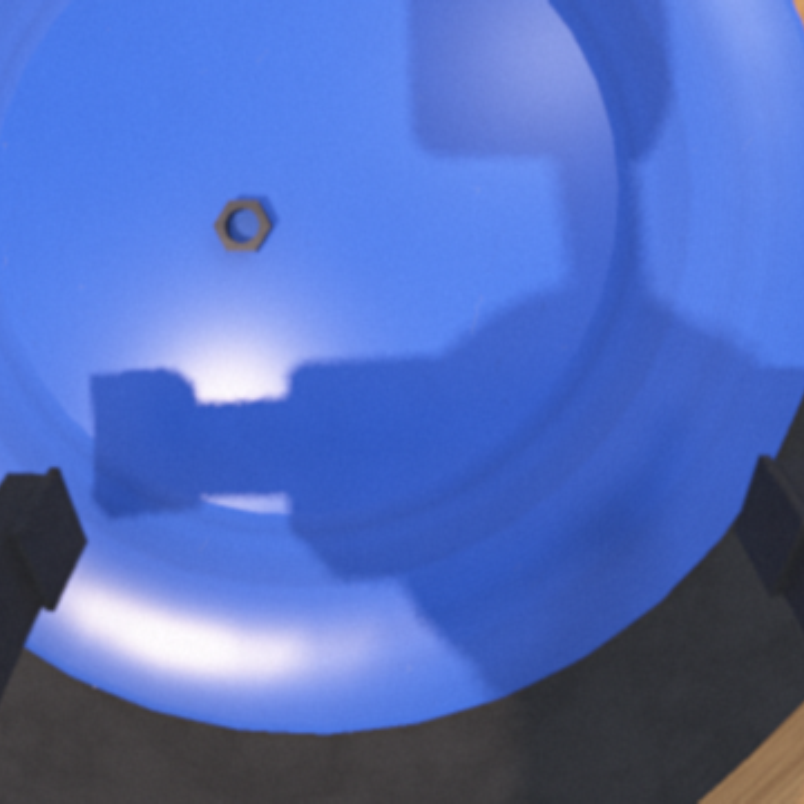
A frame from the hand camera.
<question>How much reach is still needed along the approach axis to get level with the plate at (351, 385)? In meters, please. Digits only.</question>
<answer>0.039</answer>
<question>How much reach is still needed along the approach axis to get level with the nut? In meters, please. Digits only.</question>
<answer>0.045</answer>
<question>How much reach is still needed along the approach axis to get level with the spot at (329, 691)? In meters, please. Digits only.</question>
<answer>0.008</answer>
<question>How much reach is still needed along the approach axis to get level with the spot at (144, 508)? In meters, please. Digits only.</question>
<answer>0.027</answer>
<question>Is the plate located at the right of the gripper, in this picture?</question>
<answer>No</answer>
